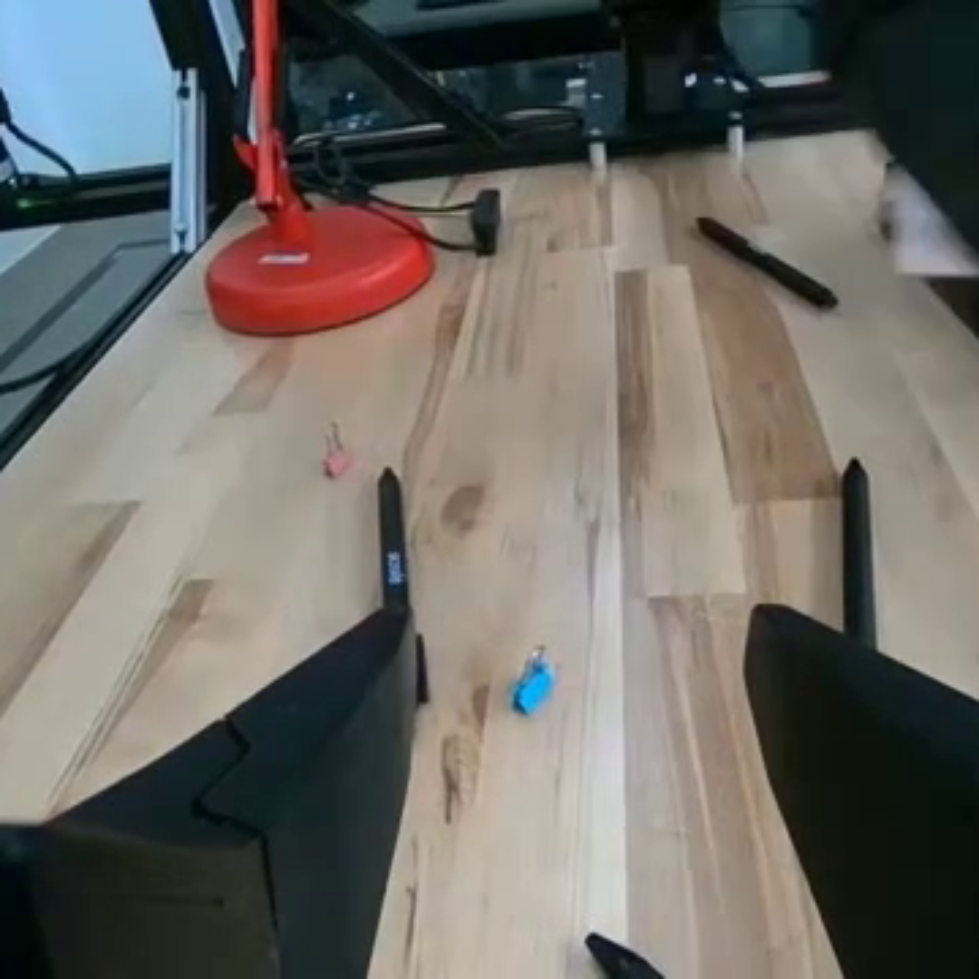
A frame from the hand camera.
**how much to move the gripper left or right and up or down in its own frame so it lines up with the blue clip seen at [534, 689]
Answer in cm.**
Move the gripper 0.6cm left and 10.7cm down.

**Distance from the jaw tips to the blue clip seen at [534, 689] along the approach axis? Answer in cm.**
15.1cm more.

